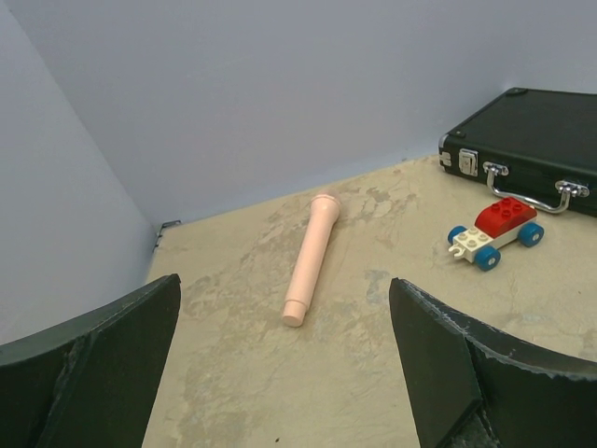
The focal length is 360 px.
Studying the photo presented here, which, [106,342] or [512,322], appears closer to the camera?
[106,342]

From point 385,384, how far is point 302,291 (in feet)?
0.459

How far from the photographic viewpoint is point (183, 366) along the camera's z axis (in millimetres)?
433

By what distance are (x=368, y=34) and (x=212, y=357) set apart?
515 millimetres

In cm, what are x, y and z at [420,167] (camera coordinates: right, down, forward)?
(19.9, -10.2, 62.3)

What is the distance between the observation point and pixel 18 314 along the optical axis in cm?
39.7

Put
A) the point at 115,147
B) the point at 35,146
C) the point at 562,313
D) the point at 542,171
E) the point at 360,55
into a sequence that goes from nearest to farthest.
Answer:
the point at 562,313 → the point at 542,171 → the point at 35,146 → the point at 360,55 → the point at 115,147

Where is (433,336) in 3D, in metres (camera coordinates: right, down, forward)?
(0.036, 0.030, 0.101)

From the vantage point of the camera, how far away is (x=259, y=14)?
1.748 feet

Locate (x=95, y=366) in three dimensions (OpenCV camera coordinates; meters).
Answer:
(-0.050, 0.033, 0.086)

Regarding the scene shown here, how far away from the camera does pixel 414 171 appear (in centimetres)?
61.7

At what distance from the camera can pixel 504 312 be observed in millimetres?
375

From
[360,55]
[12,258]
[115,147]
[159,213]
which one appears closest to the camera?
[12,258]

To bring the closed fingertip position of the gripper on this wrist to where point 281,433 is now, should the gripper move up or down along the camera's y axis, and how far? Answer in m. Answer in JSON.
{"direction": "down", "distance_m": 0.171}

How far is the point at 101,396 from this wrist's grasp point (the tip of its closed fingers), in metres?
0.075

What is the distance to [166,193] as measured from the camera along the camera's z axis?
2.273 ft

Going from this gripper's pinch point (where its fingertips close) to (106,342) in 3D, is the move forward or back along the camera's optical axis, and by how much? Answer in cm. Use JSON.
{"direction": "back", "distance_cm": 5.8}

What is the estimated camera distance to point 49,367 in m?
0.070

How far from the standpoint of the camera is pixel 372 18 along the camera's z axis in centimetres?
54.5

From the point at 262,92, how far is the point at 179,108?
14.1cm

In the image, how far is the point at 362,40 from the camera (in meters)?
0.563

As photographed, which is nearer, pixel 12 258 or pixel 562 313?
pixel 562 313

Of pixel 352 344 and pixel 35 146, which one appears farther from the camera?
pixel 35 146

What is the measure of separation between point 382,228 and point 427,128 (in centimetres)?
24.4

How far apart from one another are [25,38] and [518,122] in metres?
0.731

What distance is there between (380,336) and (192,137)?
0.458 m

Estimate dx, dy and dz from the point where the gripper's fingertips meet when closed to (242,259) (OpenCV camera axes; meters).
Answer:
(-0.088, 0.026, 0.411)
